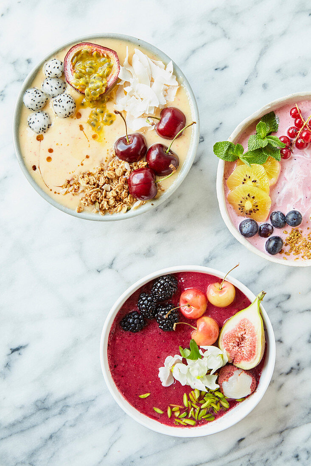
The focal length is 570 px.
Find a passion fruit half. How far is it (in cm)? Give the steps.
Pixel: (91, 69)
Edge pixels: (71, 48), (110, 90)
Apparent size = sqrt((110 - 71)^2 + (90 - 48)^2) = 57 px
True size ≈ 4.7 cm
Depth = focal length * true size / apparent size = 570 * 4.7 / 57 = 47.0 cm
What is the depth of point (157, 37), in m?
0.520
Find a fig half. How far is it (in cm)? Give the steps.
Pixel: (244, 336)
Edge pixels: (238, 367), (261, 291)
Apparent size = sqrt((261 - 238)^2 + (367 - 291)^2) = 79 px
True size ≈ 6.7 cm
Depth = focal length * true size / apparent size = 570 * 6.7 / 79 = 48.3 cm
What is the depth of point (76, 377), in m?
0.540
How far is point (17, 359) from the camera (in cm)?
54.5
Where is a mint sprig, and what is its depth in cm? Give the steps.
Pixel: (255, 144)
Edge pixels: (218, 157), (277, 129)
Apparent size = sqrt((277 - 218)^2 + (157 - 129)^2) = 65 px
True size ≈ 5.4 cm
Depth = focal length * true size / apparent size = 570 * 5.4 / 65 = 47.4 cm
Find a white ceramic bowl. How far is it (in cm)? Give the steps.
Pixel: (181, 170)
Edge pixels: (13, 128), (199, 134)
Apparent size = sqrt((199 - 13)^2 + (134 - 128)^2) = 186 px
True size ≈ 15.4 cm
Depth = focal length * true size / apparent size = 570 * 15.4 / 186 = 47.2 cm
